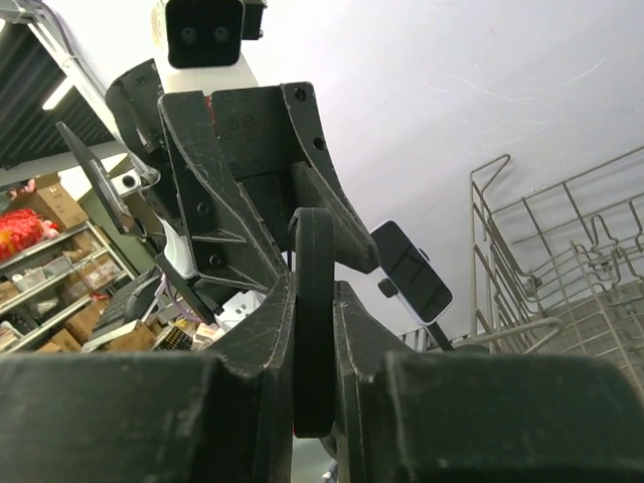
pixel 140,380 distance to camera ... 3.3 centimeters
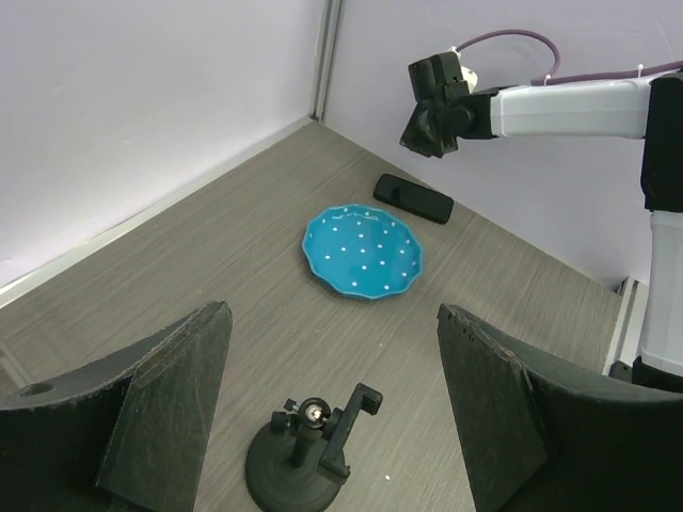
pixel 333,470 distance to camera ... 30.9 centimeters
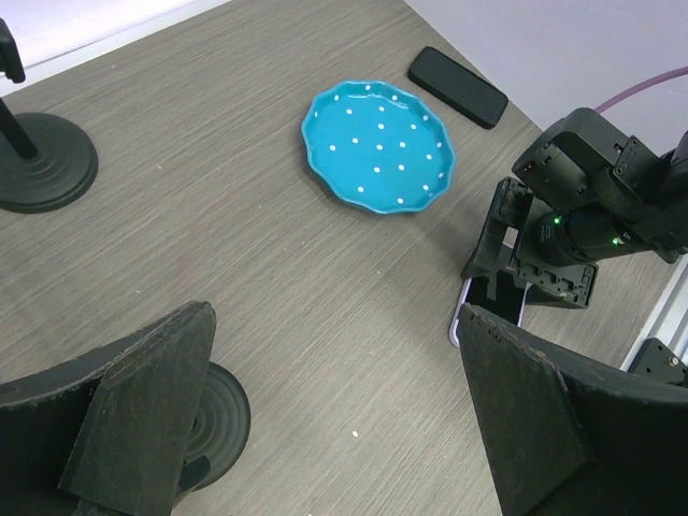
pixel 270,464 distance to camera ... 38.2 centimeters
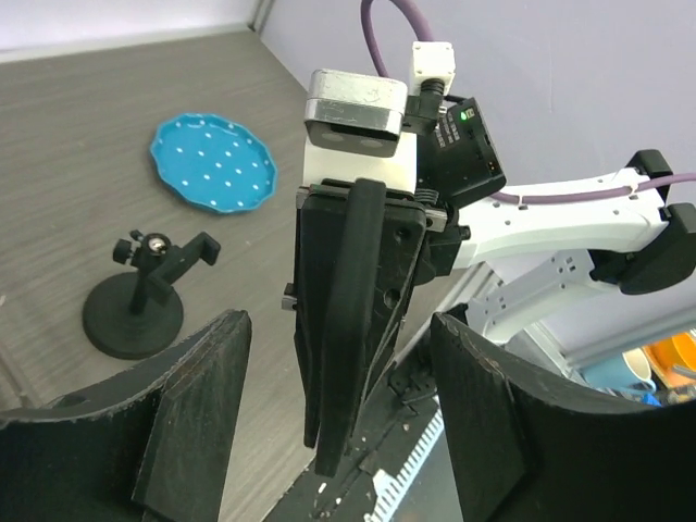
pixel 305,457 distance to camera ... 54.1 centimeters
